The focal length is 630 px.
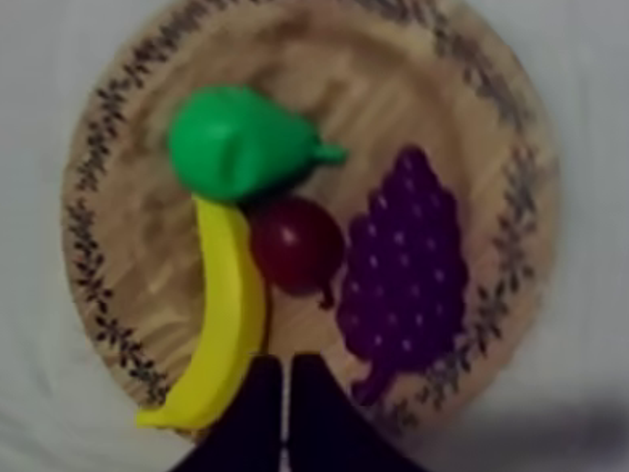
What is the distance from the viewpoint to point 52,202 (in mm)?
442

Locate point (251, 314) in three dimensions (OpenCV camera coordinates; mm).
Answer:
(-36, 45, 353)

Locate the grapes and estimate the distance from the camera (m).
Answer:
(404, 273), 0.306 m

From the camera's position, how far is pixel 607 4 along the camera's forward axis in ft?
1.090

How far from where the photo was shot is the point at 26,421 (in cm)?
43.7

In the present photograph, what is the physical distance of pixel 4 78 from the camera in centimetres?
47.0

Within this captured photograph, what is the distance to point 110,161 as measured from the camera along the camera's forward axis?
1.366 feet

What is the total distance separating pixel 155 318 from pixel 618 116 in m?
0.317

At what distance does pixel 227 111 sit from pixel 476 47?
14.9 centimetres

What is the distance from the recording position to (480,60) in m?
0.343

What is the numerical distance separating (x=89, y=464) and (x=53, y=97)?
284 millimetres

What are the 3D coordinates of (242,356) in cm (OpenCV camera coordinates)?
(-4.1, 6.9, 35.0)

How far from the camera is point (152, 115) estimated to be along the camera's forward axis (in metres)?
0.413

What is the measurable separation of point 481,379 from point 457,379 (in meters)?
0.014

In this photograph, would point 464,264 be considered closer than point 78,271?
Yes

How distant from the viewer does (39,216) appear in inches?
17.50

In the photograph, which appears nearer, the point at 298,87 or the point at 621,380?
the point at 621,380

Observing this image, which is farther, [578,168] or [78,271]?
[78,271]
